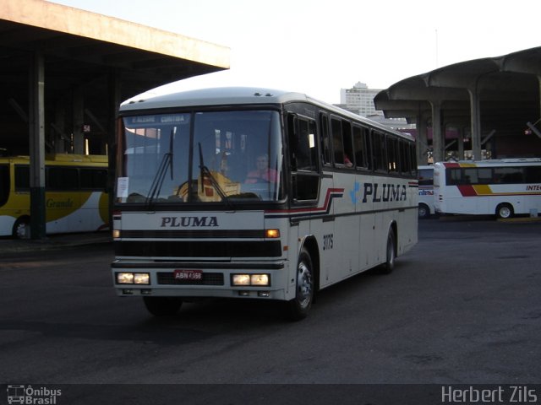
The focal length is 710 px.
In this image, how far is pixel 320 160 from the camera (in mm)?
9984

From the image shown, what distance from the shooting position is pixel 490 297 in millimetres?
11164

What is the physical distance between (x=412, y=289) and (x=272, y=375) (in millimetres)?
6299

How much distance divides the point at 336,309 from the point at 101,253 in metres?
13.1

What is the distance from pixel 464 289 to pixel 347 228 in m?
2.38

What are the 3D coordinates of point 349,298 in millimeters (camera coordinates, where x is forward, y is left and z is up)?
(11594, -1282, -1556)

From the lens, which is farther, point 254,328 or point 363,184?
point 363,184

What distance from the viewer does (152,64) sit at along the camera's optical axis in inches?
1163

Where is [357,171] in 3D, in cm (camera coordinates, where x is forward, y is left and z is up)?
(1210, -148, 52)

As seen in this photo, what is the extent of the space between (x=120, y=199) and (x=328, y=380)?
3.87 metres

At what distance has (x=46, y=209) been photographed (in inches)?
1057

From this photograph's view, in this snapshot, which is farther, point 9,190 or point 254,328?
point 9,190

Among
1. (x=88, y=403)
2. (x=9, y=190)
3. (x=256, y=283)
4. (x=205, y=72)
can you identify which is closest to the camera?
(x=88, y=403)

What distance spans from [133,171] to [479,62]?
37759 millimetres

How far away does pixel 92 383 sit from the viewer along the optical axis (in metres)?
6.41

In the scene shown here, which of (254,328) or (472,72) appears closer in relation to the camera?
(254,328)

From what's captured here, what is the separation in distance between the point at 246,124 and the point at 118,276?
2455 mm

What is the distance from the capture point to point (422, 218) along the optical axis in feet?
137

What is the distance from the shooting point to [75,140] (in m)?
35.6

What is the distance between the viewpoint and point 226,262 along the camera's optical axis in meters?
8.50

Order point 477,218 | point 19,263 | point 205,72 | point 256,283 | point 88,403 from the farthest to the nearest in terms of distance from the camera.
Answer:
1. point 477,218
2. point 205,72
3. point 19,263
4. point 256,283
5. point 88,403

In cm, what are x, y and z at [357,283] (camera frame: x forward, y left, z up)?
(1365, -165, -154)

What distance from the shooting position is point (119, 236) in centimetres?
888
